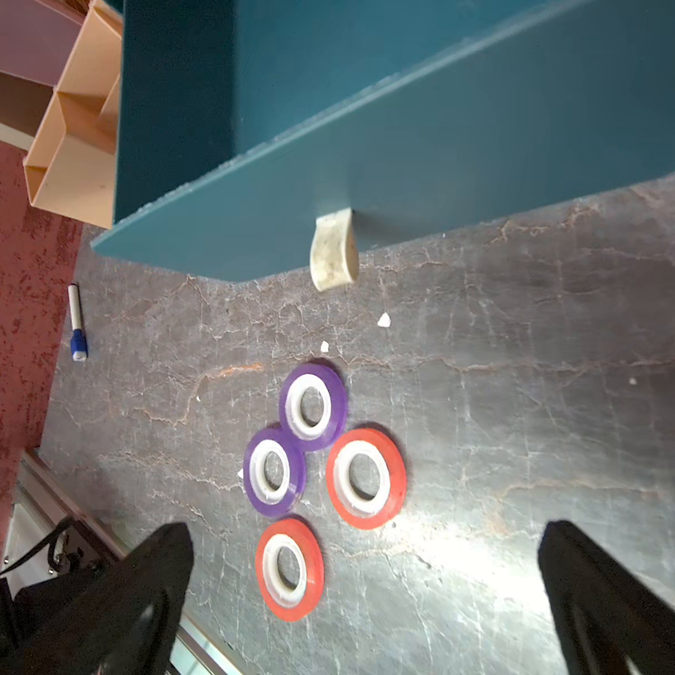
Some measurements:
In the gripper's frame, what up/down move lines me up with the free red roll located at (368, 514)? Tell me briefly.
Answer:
Move 9.7 cm down.
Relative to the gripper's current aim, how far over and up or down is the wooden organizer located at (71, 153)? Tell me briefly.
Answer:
Move 26.2 cm left and 6.9 cm up.
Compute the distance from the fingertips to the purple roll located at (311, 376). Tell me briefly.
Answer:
My estimate: 16.3 cm.
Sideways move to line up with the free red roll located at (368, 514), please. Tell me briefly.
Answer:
From here, 0.4 cm right.
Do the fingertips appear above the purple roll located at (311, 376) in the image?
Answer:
No.
